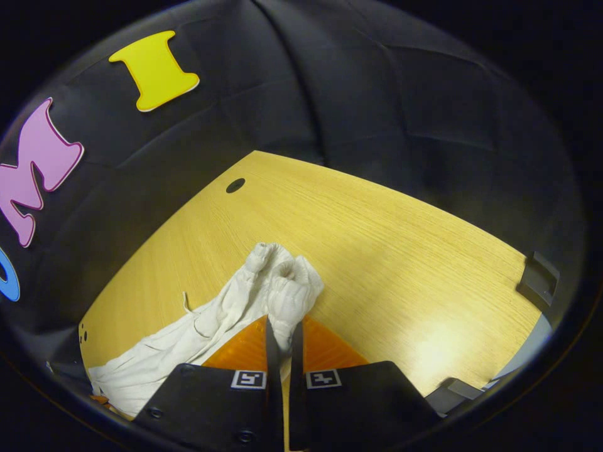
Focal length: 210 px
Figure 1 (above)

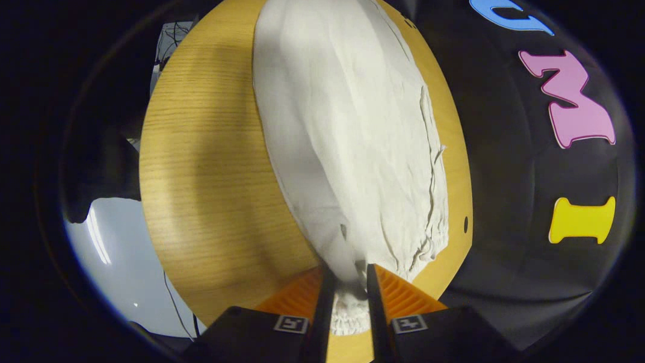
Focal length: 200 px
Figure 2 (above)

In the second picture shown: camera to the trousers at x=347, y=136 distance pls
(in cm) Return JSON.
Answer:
{"estimate_cm": 14.8}
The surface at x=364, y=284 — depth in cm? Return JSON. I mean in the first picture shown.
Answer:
{"estimate_cm": 18.9}
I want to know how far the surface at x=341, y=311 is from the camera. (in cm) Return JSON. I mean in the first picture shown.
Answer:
{"estimate_cm": 17.7}
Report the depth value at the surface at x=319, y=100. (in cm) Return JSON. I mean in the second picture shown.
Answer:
{"estimate_cm": 13.2}
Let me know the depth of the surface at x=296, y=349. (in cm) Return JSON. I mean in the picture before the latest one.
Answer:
{"estimate_cm": 8.7}
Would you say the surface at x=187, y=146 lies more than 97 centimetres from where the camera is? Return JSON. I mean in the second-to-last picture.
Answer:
{"estimate": false}
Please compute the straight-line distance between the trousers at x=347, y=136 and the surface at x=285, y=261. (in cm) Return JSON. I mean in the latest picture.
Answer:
{"estimate_cm": 11.4}
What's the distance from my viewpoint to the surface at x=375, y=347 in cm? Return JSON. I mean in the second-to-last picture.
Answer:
{"estimate_cm": 14.0}
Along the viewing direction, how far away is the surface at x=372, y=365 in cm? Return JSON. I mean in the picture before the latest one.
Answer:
{"estimate_cm": 6.2}
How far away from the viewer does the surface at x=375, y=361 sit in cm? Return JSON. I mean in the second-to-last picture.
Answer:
{"estimate_cm": 13.0}
